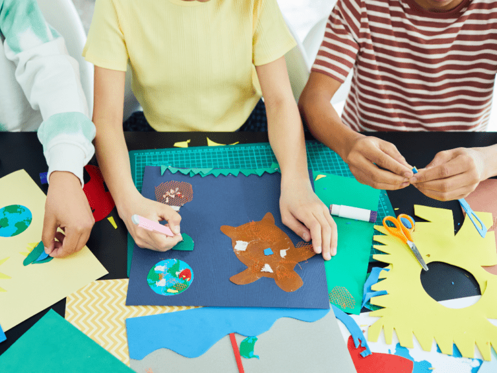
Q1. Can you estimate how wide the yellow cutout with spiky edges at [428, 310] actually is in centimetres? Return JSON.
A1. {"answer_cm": 21.1}

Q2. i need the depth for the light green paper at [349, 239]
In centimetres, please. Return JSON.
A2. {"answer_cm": 70.2}

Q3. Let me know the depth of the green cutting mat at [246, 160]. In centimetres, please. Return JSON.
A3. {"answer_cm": 84.3}

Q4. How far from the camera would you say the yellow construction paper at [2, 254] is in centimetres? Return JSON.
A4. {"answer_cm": 68.9}

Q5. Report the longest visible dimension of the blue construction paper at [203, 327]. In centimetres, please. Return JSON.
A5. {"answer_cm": 26.1}

